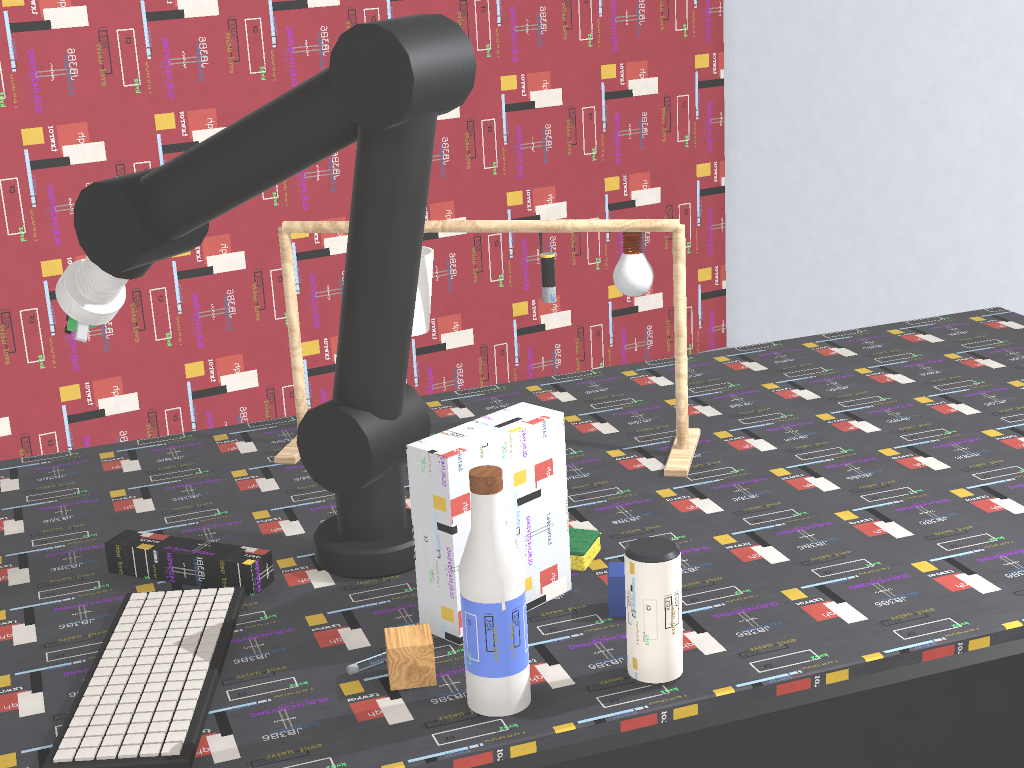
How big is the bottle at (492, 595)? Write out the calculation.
Real size ≈ 23.8 cm
Edge pixels: (484, 465), (500, 716)
Apparent size = sqrt((500 - 484)^2 + (716 - 465)^2) = 252 px
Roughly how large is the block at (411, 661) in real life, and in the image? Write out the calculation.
Real size ≈ 5.8 cm
Edge pixels: (407, 626), (414, 687)
Apparent size = sqrt((414 - 407)^2 + (687 - 626)^2) = 61 px
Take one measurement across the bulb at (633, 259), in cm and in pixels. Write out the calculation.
Real size ≈ 8.2 cm
Edge pixels: (633, 232), (633, 296)
Apparent size = 296 - 232 = 64 px
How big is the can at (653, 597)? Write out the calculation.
Real size ≈ 14.1 cm
Edge pixels: (651, 537), (656, 685)
Apparent size = sqrt((656 - 651)^2 + (685 - 537)^2) = 148 px
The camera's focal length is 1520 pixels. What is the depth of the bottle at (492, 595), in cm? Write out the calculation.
Distance from the camera = focal length * real size / apparent size = 1520 * 23.8 / 252 = 143.6 cm
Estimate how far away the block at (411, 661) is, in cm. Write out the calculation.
Distance from the camera = focal length * real size / apparent size = 1520 * 5.8 / 61 = 144.5 cm
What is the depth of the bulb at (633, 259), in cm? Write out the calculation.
Distance from the camera = focal length * real size / apparent size = 1520 * 8.2 / 64 = 194.7 cm
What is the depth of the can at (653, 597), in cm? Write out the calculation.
Distance from the camera = focal length * real size / apparent size = 1520 * 14.1 / 148 = 144.8 cm
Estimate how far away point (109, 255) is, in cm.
173.4
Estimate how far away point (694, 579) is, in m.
1.66
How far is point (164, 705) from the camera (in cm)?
142.1
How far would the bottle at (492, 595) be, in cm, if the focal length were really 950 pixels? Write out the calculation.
Distance from the camera = focal length * real size / apparent size = 950 * 23.8 / 252 = 89.7 cm
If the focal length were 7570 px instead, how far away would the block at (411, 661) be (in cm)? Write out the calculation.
Distance from the camera = focal length * real size / apparent size = 7570 * 5.8 / 61 = 719.8 cm
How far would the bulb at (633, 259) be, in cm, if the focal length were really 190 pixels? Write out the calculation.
Distance from the camera = focal length * real size / apparent size = 190 * 8.2 / 64 = 24.3 cm
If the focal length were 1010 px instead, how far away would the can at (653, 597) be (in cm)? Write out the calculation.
Distance from the camera = focal length * real size / apparent size = 1010 * 14.1 / 148 = 96.2 cm
